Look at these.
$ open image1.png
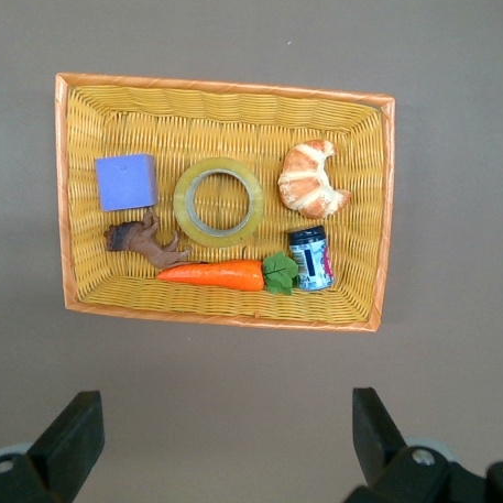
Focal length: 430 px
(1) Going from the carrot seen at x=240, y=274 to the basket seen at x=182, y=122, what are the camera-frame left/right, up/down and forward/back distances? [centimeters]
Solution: Left by 7.5 cm; up by 19.5 cm; forward by 0.6 cm.
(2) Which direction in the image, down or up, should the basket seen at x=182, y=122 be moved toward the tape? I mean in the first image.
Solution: Down.
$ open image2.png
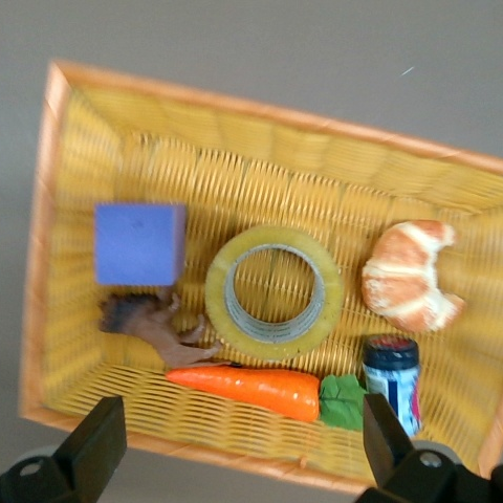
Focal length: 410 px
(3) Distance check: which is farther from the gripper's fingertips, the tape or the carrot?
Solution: The carrot.
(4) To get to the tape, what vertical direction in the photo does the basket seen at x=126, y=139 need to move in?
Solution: Down.
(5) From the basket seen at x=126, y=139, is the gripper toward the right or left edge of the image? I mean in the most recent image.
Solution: Right.
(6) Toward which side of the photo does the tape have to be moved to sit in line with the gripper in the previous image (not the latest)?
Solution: Right.
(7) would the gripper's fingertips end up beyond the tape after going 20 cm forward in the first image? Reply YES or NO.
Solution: NO.
